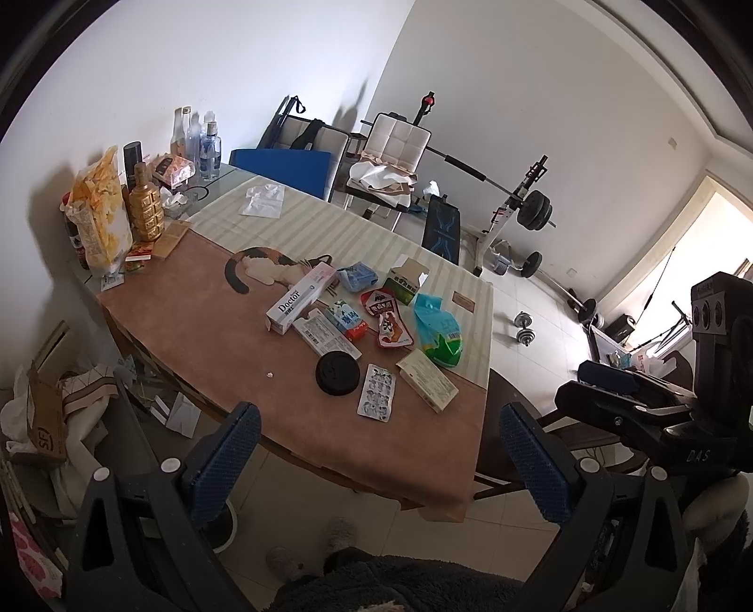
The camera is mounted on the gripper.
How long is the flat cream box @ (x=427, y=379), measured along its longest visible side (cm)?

13.3

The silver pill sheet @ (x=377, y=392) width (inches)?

2.5

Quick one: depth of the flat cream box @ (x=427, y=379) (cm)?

57.6

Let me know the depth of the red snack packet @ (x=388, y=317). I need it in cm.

65.1

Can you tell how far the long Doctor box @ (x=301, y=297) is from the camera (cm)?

58.2

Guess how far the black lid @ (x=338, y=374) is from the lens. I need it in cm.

52.6

